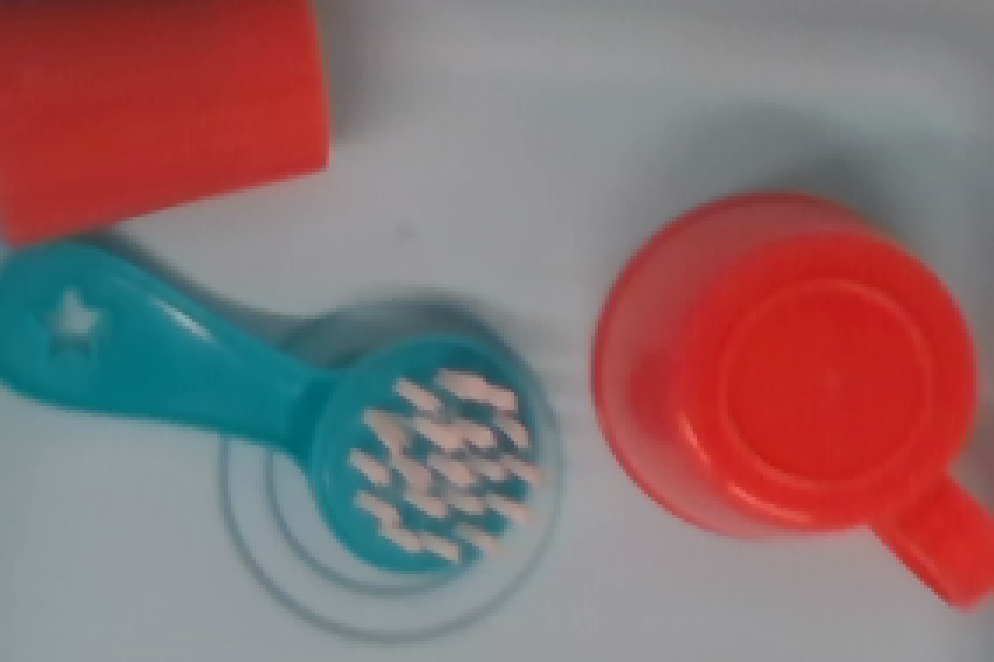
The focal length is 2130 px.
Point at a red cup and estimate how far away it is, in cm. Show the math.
Pixel: (782, 362)
Edges: (602, 315), (967, 426)
Size in the image = sqrt((967 - 602)^2 + (426 - 315)^2) = 382 px
True size ≈ 6.2 cm
Depth = focal length * true size / size in the image = 2130 * 6.2 / 382 = 34.6 cm
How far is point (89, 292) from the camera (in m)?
0.358
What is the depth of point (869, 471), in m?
0.321
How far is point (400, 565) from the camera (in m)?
0.353
